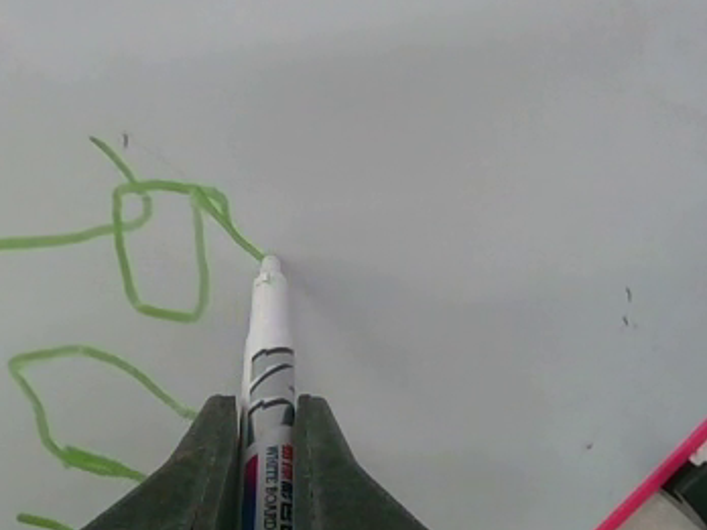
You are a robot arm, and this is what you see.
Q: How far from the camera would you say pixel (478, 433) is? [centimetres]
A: Close to 22.0 cm.
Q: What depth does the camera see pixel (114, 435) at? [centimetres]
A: The camera is 18.5 cm from pixel (114, 435).
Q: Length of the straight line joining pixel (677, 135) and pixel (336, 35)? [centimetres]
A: Looks like 9.3 cm.
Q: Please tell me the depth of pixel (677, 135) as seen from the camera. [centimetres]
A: Somewhere near 20.5 cm.
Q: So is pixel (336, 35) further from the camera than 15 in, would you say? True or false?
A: False
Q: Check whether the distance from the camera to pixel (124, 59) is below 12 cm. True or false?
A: False
